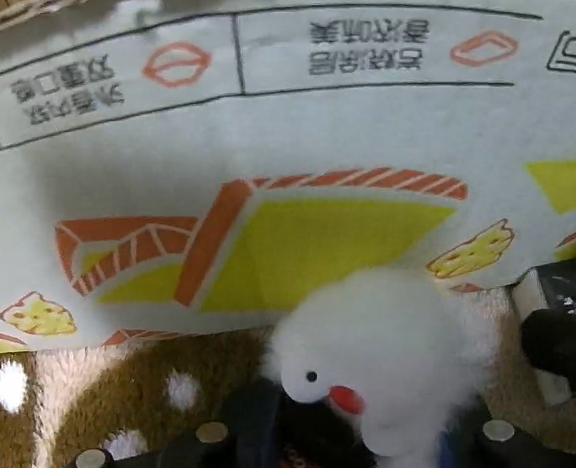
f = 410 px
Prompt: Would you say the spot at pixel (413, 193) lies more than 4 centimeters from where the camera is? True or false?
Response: true

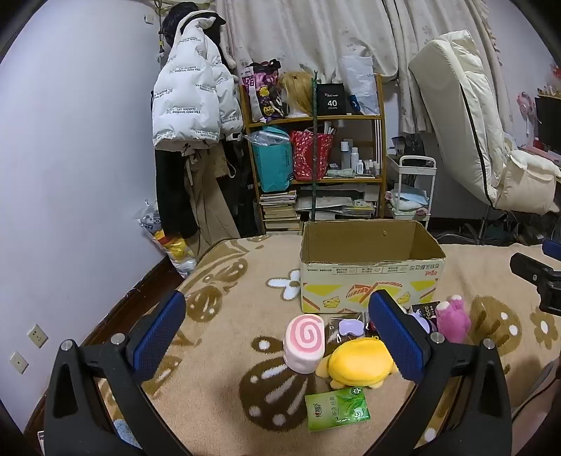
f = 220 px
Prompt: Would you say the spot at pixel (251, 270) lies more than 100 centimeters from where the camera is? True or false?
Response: false

